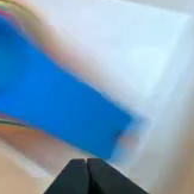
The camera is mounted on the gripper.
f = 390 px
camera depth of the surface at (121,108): 8.4 inches
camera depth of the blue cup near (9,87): 8.1 inches
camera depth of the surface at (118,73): 10.0 inches
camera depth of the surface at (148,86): 9.6 inches
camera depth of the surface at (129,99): 9.7 inches
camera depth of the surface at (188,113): 9.1 inches
